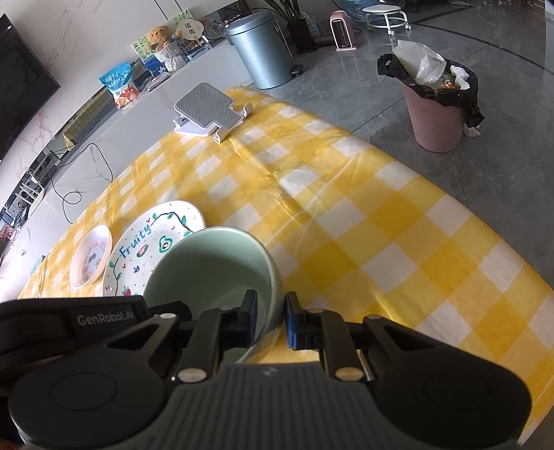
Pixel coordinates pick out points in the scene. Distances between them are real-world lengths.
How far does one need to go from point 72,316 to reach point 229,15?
1813 mm

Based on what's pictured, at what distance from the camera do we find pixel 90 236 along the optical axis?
326mm

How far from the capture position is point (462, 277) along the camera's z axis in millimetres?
141

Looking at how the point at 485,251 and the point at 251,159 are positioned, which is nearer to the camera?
the point at 485,251

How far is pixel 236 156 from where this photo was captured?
298mm

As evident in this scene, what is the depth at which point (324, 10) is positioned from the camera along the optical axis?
149.0 centimetres

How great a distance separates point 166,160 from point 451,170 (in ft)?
2.337

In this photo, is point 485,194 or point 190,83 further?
point 190,83

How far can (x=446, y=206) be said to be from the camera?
0.171 meters

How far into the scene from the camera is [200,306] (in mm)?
166

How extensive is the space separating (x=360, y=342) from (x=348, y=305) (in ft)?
0.268

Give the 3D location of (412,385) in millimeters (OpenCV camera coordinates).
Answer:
(32, 37, 48)

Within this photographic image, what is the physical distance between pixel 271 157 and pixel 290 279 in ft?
0.457

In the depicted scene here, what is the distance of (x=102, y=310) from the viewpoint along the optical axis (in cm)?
8.2

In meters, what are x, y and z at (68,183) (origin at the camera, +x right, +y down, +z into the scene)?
(-1.153, -0.242, 1.150)

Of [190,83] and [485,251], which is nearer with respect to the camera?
[485,251]

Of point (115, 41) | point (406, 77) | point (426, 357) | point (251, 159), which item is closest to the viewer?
point (426, 357)

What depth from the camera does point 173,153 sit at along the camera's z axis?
14.71 inches

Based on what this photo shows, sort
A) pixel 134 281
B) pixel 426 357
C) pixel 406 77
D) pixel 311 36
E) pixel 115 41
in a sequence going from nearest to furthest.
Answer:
1. pixel 426 357
2. pixel 134 281
3. pixel 406 77
4. pixel 115 41
5. pixel 311 36

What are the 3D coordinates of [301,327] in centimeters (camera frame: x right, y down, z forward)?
(0.9, 3.8, 9.3)

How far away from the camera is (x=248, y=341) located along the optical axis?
0.299ft

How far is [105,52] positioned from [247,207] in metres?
1.564

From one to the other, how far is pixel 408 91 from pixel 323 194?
573 millimetres
